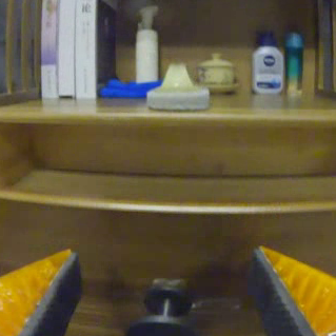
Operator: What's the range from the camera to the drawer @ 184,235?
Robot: Roughly 150 millimetres
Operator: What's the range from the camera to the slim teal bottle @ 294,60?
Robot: Roughly 625 millimetres
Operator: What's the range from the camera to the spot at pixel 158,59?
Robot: Roughly 636 millimetres
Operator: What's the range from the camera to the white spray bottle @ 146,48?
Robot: Roughly 615 millimetres
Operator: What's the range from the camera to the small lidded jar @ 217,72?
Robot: Roughly 595 millimetres
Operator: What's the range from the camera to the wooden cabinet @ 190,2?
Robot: Roughly 623 millimetres
